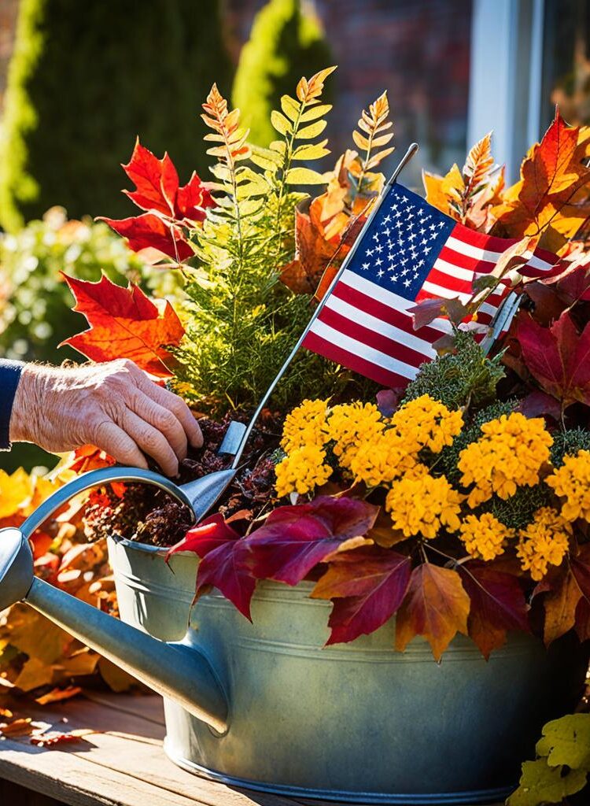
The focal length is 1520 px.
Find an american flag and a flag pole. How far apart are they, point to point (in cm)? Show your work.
American flag: at (402, 282), depth: about 141.4 cm
Flag pole: at (323, 300), depth: about 139.4 cm
Offset across the image: about 7.6 cm
Depth offset = 141.4 - 139.4 = 2.0 cm
Distance = sqrt(offset across the image^2 + depth offset^2) = sqrt(7.6^2 + 2.0^2) = 7.9 cm
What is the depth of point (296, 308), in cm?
149.7
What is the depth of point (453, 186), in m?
1.52
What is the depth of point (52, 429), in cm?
142.6
